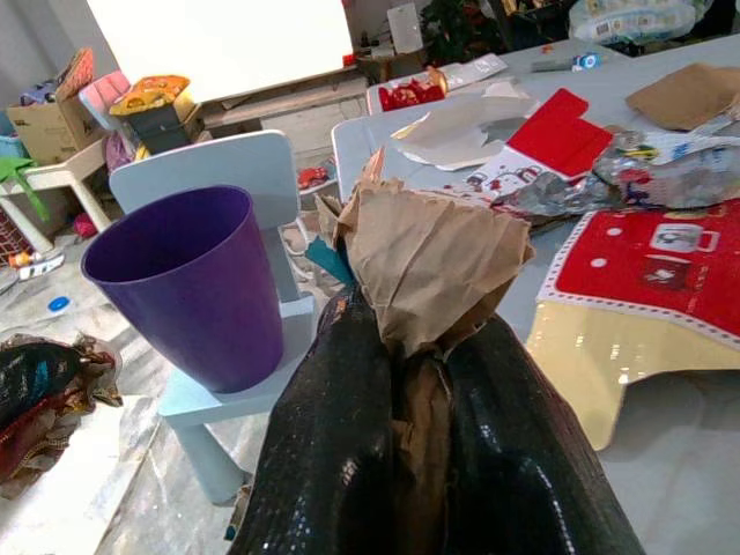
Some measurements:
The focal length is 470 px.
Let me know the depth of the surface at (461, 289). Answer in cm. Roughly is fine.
6 cm
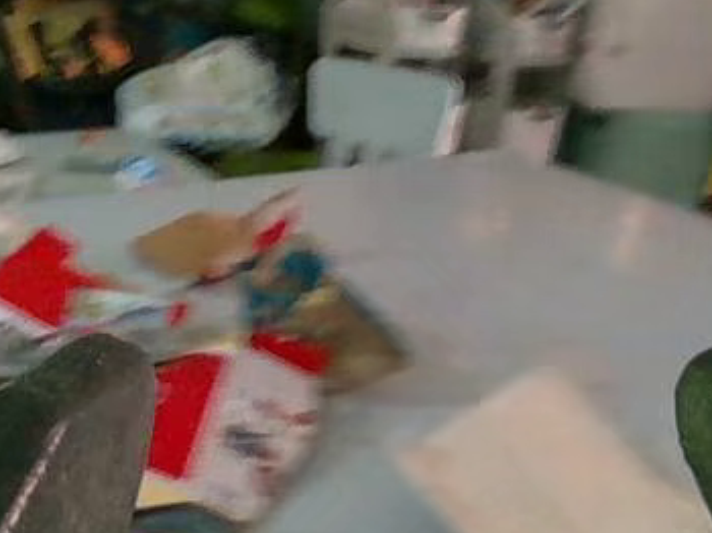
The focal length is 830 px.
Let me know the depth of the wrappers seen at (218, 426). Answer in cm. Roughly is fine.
35 cm
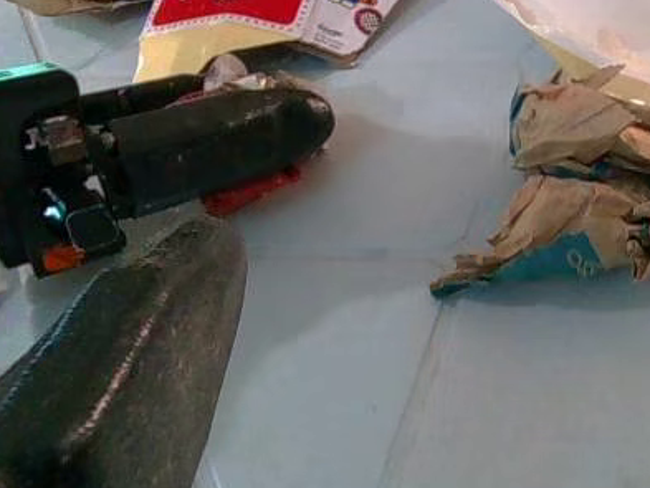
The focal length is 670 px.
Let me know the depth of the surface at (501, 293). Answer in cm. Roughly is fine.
19 cm
